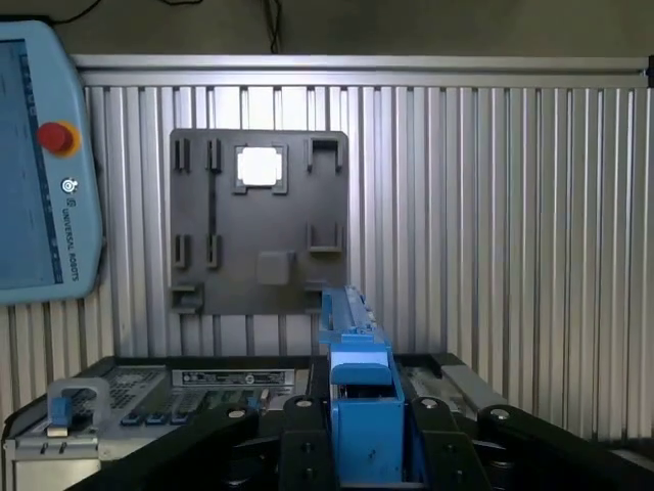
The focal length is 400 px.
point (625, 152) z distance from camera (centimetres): 50.2
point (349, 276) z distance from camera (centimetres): 48.8
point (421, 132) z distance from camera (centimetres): 48.3
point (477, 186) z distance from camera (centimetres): 49.0
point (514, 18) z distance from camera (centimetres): 130.7
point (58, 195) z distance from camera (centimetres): 42.9
